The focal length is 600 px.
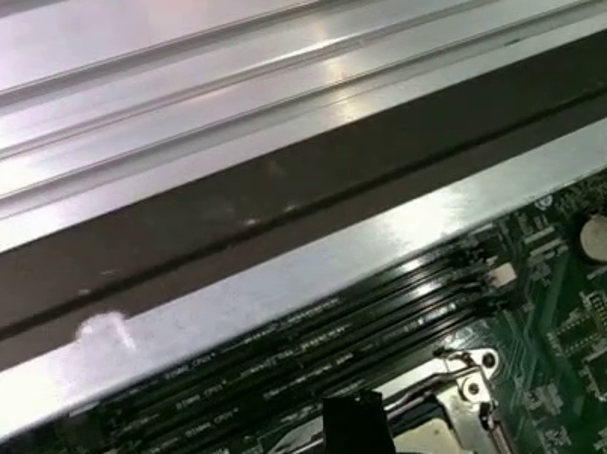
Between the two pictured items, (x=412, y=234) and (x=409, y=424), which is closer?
(x=412, y=234)

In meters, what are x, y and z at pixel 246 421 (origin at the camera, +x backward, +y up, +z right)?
(-0.210, -0.067, -0.019)

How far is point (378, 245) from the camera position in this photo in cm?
14.4

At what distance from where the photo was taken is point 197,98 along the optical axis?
24.6 cm

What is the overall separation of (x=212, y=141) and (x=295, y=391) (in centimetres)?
10.4

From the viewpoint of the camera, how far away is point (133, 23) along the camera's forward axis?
24.6cm

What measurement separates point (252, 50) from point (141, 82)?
0.049m

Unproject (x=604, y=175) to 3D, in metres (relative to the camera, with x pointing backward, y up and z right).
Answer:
(-0.253, 0.022, 0.130)

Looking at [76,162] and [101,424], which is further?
[76,162]

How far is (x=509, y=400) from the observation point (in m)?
0.229

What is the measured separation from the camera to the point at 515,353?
0.763ft

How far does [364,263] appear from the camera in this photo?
0.142m

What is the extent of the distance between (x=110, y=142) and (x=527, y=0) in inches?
8.13

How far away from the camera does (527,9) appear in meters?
0.282

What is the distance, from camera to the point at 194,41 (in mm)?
250

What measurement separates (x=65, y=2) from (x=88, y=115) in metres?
0.050

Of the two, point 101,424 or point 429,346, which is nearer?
point 101,424

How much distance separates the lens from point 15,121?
23.2 centimetres

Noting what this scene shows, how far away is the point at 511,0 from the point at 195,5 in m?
0.151

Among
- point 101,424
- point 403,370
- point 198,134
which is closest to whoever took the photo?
point 101,424

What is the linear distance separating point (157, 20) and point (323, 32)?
72mm

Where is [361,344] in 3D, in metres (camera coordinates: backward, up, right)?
(-0.221, -0.043, 0.021)

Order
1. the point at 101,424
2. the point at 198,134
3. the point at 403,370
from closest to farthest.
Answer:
1. the point at 101,424
2. the point at 403,370
3. the point at 198,134
